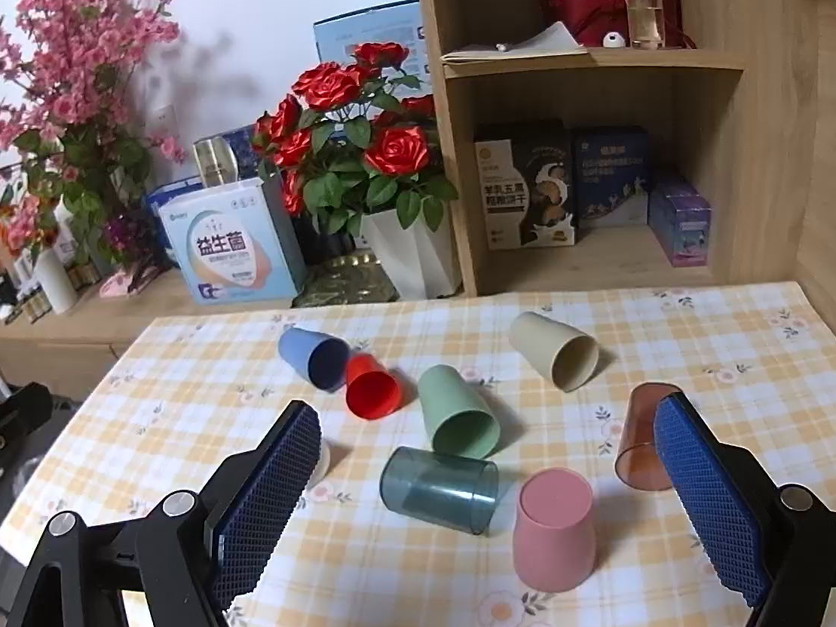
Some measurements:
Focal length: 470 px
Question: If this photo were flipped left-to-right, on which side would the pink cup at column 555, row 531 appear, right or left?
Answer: Left.

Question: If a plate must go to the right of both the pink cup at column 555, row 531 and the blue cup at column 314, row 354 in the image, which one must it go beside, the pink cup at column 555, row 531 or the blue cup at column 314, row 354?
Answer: The pink cup.

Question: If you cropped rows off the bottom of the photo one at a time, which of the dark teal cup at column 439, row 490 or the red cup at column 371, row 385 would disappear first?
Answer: The dark teal cup.

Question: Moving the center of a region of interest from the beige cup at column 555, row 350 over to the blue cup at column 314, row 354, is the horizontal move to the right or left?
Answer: Left.

